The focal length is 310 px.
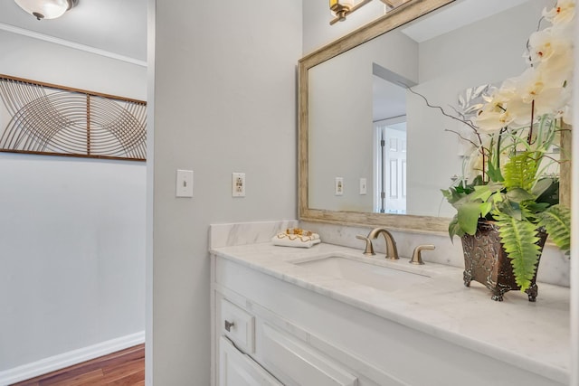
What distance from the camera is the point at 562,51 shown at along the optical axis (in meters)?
0.63

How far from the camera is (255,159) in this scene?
5.03ft

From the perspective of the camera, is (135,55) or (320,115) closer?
(320,115)

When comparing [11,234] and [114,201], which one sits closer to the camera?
[11,234]

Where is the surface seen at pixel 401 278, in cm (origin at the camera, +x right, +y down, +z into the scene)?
(39, 30, 108)

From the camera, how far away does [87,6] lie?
174 centimetres

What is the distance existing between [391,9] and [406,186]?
0.72 m

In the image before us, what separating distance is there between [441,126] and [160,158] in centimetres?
109

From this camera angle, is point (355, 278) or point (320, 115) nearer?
point (355, 278)

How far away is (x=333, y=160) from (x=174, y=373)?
1.18 meters

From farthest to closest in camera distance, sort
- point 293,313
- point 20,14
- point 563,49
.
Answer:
point 20,14 > point 293,313 > point 563,49

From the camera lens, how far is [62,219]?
6.94 ft

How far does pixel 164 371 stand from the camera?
126 centimetres

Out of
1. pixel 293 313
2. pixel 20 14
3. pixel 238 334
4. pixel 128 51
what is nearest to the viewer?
pixel 293 313

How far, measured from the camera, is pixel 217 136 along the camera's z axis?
1.41 metres

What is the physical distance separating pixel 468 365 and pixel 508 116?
56cm

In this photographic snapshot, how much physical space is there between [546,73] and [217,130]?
116cm

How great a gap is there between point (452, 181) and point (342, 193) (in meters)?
0.52

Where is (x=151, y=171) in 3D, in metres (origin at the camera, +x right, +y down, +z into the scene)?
(-0.56, -0.09, 1.25)

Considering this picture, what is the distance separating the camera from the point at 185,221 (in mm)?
1315

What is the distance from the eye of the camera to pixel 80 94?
2191 mm

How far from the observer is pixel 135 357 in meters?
2.26

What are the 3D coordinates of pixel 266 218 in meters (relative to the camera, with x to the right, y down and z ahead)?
(-0.12, 0.13, 1.57)
